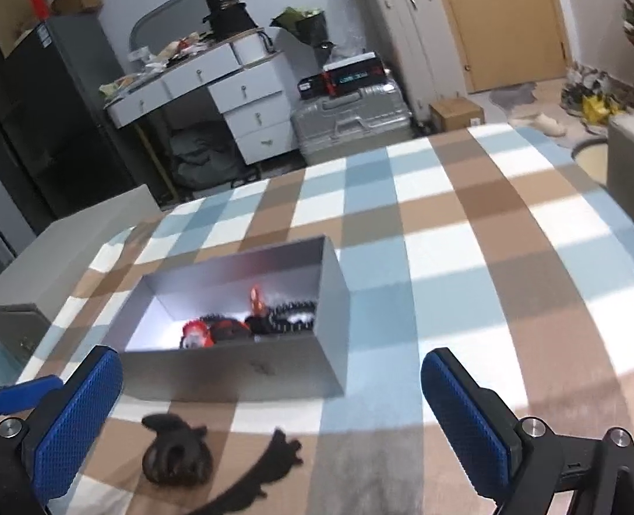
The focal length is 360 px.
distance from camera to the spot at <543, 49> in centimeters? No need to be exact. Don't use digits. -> One hundred sixty centimetres
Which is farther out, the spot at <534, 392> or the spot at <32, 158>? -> The spot at <32, 158>
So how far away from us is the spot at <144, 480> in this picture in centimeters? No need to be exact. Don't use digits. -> Twenty centimetres
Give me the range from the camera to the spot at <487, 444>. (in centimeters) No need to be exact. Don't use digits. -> Seven centimetres
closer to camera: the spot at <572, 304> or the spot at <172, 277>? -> The spot at <572, 304>
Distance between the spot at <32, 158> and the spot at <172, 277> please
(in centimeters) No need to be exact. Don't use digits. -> Two hundred forty-four centimetres
